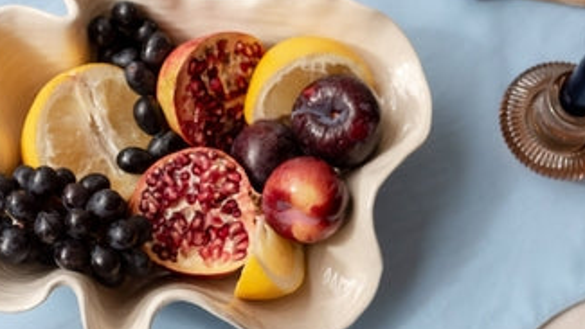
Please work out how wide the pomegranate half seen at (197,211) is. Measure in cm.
8.2 centimetres.
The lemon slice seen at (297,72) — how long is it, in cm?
7.4 centimetres.
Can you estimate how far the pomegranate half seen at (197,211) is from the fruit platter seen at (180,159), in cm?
3.5 centimetres.
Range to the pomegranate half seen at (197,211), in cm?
106.3 centimetres.
